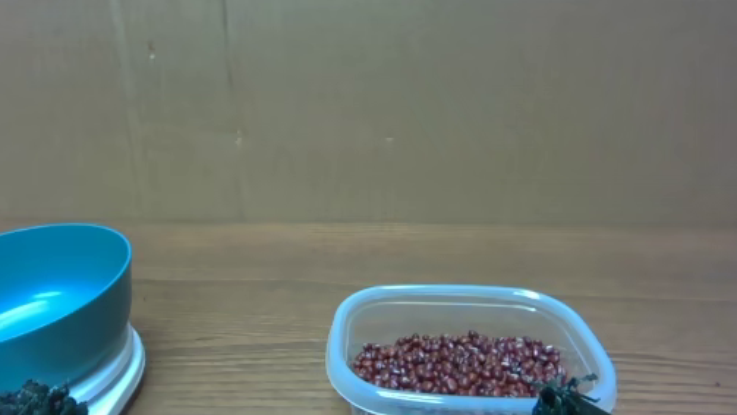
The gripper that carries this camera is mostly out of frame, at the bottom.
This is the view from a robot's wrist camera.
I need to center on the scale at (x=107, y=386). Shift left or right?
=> left
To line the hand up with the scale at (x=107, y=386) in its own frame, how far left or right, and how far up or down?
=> 0.139 m left and 0.164 m down
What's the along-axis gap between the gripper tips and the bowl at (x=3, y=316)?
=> 0.248 m
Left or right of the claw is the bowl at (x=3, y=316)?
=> left
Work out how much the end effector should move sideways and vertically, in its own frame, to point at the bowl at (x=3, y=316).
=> 0.245 m left and 0.147 m down
